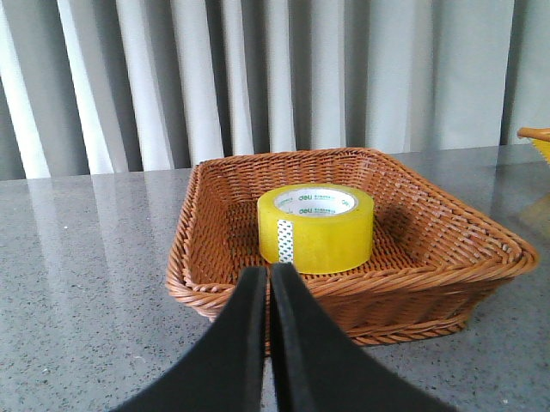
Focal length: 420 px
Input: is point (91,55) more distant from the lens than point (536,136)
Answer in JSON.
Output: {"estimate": true}
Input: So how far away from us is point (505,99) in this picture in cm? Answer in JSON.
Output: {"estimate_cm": 76}
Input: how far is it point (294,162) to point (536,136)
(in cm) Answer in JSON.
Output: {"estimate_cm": 33}
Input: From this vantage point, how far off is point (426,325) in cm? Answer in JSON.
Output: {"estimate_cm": 28}
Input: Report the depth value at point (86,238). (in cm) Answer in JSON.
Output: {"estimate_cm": 49}
